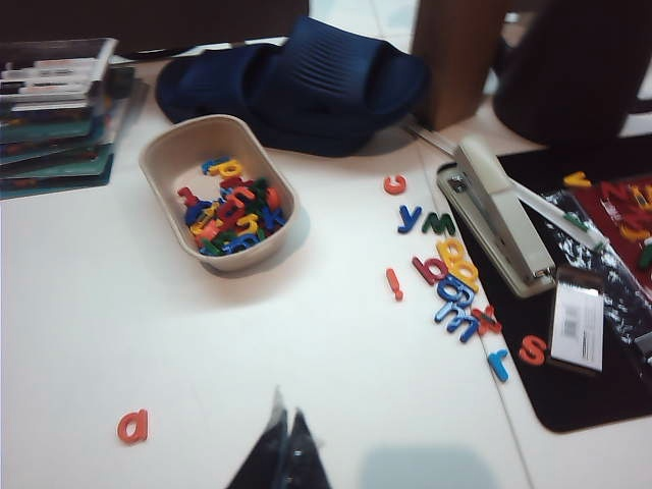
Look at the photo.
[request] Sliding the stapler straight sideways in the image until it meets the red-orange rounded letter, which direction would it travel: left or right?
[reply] left
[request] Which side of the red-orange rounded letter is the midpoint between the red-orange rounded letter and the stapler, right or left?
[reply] right
